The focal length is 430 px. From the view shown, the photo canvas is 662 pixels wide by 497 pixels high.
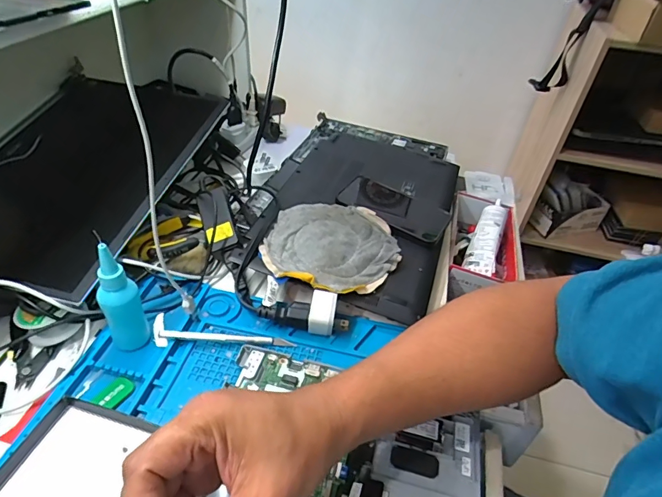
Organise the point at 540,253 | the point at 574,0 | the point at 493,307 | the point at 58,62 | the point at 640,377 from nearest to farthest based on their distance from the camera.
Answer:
the point at 640,377, the point at 493,307, the point at 58,62, the point at 574,0, the point at 540,253

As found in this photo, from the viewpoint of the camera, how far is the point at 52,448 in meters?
0.344

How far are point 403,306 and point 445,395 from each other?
16.4cm

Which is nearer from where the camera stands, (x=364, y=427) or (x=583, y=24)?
(x=364, y=427)

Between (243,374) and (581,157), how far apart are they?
3.258ft

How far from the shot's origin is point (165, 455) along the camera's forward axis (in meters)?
0.219

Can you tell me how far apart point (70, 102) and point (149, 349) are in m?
0.447

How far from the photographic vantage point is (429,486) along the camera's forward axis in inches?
13.75

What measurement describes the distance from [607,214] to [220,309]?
1.172m

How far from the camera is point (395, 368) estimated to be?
12.20 inches

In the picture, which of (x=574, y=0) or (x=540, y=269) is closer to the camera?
(x=574, y=0)

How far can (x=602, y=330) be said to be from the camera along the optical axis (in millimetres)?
302

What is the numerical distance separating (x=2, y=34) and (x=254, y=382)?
13.75 inches

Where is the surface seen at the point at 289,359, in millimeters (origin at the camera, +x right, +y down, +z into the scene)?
(-42, 111, 429)

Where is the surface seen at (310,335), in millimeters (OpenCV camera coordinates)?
(-22, 93, 457)

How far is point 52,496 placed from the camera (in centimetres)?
31.9

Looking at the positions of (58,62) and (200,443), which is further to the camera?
(58,62)

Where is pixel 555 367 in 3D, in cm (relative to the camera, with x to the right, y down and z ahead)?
(18.3, 9.7, 34.9)

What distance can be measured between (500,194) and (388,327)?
0.412 m

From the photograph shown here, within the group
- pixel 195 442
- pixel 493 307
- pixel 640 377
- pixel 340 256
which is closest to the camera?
pixel 195 442

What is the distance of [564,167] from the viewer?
3.708 ft

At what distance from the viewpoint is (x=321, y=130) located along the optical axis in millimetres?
798

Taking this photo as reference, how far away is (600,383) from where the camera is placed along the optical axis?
0.297 m
